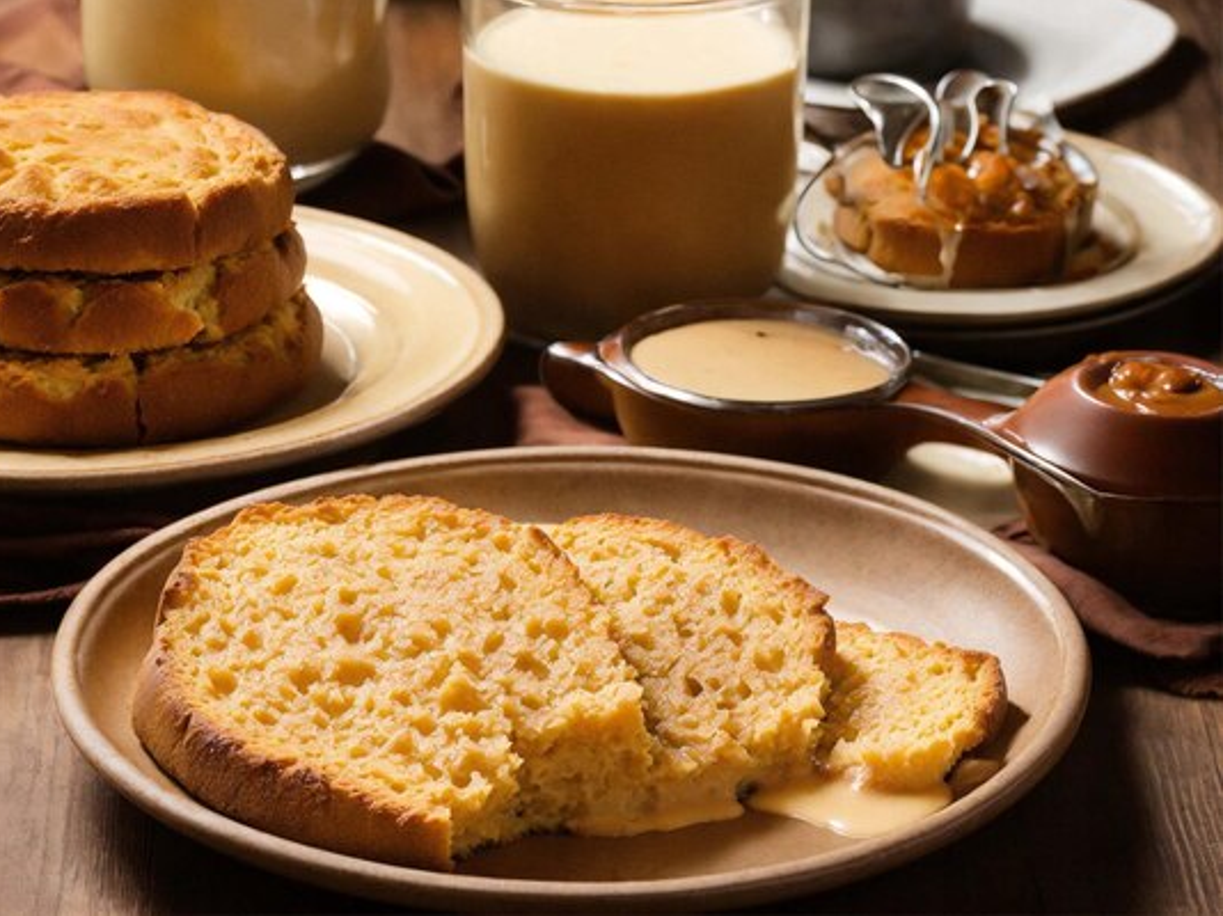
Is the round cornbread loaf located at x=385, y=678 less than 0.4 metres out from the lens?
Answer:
No
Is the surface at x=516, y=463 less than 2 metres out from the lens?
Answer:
Yes
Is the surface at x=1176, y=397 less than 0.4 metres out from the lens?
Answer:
No
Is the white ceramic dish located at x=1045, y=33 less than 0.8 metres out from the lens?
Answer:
No
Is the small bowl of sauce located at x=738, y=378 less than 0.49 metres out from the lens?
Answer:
No
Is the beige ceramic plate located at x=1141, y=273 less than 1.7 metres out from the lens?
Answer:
Yes
